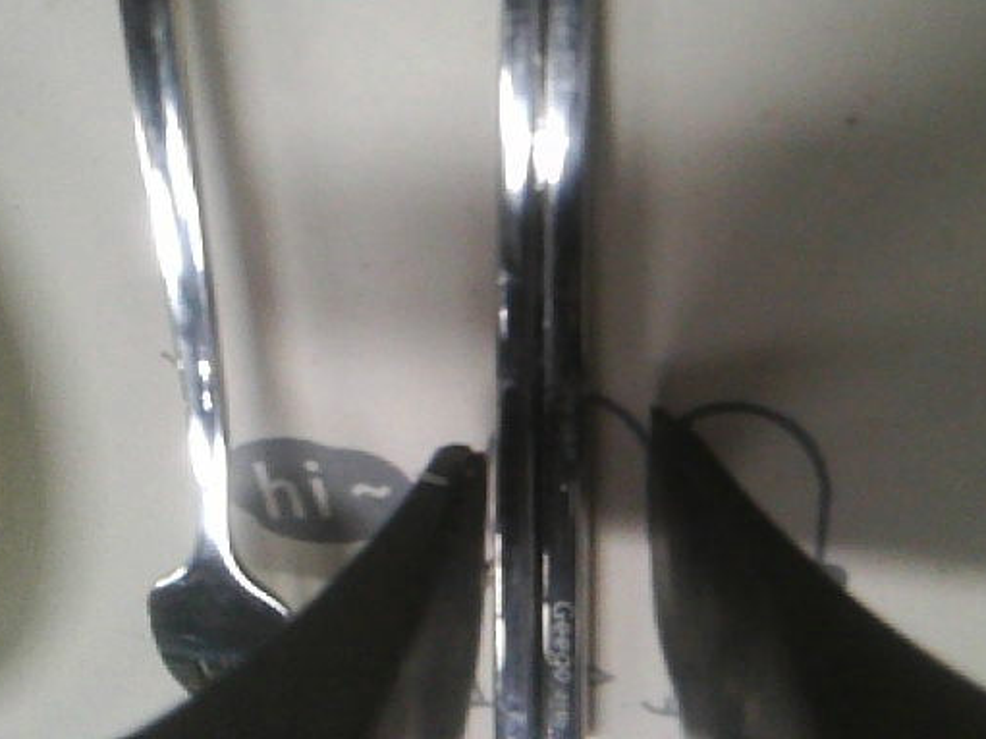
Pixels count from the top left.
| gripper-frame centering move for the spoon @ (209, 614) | 0.051 m to the left / 0.023 m down |
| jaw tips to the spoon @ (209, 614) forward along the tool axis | 0.009 m |
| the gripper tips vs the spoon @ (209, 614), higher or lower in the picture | higher |
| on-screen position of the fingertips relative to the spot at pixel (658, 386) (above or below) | below |
